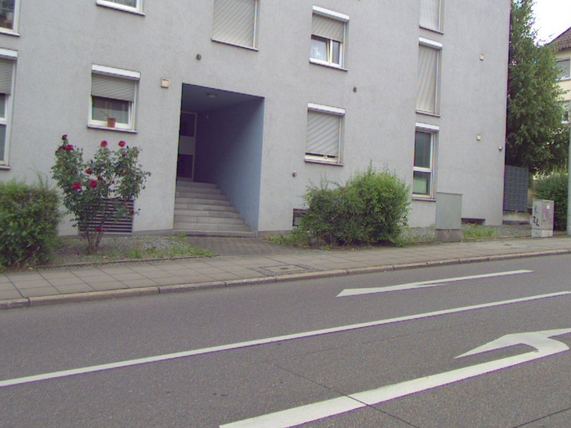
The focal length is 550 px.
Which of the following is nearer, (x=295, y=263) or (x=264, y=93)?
(x=295, y=263)

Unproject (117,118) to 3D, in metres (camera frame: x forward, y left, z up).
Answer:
(12.65, 3.99, 2.17)

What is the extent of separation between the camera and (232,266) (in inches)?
386

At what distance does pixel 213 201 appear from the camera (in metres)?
15.5

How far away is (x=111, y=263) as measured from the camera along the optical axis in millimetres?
9464

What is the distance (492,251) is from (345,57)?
6.93 m

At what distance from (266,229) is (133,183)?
5.25m

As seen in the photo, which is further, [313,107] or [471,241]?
[313,107]

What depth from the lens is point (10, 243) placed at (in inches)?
350

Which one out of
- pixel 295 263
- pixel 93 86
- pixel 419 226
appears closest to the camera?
pixel 295 263

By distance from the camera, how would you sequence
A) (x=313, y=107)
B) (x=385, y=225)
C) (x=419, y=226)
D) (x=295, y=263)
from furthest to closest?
1. (x=419, y=226)
2. (x=313, y=107)
3. (x=385, y=225)
4. (x=295, y=263)

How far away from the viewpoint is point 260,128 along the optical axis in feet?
48.8

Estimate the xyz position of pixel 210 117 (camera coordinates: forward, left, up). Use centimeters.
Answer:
(1714, 238, 295)

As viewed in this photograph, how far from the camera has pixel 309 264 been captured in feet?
33.8

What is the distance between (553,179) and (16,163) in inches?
667

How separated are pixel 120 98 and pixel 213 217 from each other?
13.1 feet

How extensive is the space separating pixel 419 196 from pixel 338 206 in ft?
21.4

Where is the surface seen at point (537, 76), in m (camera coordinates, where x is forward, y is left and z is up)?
(22.72, -9.97, 5.29)

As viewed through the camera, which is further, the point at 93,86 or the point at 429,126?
the point at 429,126

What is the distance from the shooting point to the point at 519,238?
15703 mm

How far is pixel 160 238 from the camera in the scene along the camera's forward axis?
12.4m

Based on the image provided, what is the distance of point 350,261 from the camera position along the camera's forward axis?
1081 centimetres

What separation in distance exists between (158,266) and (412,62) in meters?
12.2
